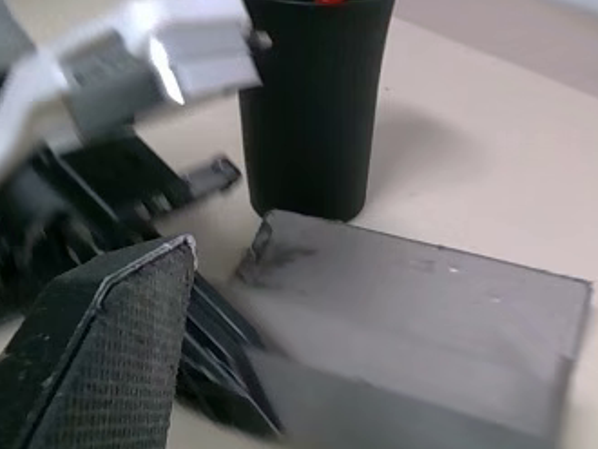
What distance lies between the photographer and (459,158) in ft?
1.36

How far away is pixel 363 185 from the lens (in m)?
0.35

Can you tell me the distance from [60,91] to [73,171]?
0.05m

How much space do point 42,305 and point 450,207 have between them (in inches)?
12.24

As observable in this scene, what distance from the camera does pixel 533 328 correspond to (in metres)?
0.28

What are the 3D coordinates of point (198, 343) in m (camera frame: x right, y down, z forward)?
(-0.032, 0.039, 0.239)

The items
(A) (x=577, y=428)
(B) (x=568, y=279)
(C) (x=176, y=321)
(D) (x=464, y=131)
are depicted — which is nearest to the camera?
(C) (x=176, y=321)

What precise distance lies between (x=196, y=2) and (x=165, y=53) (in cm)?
1.8

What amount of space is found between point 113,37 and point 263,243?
0.575 feet

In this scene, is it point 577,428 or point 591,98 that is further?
point 591,98

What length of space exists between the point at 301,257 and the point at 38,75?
6.50 inches

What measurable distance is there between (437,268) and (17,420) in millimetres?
271

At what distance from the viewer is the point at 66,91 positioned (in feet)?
0.59

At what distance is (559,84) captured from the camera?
0.52m

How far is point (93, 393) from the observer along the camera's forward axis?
0.230 ft

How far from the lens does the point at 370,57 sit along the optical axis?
310mm

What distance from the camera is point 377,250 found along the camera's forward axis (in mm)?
331

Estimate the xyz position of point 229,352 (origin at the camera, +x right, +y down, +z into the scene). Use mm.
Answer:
(-22, 42, 242)

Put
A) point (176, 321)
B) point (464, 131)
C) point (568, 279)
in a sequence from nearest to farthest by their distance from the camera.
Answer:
point (176, 321), point (568, 279), point (464, 131)

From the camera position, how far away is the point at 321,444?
23.5cm

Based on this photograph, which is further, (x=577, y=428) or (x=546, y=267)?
(x=546, y=267)

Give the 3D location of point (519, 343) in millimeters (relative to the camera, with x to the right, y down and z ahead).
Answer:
(87, 47, 276)

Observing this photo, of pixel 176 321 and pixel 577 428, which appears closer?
pixel 176 321
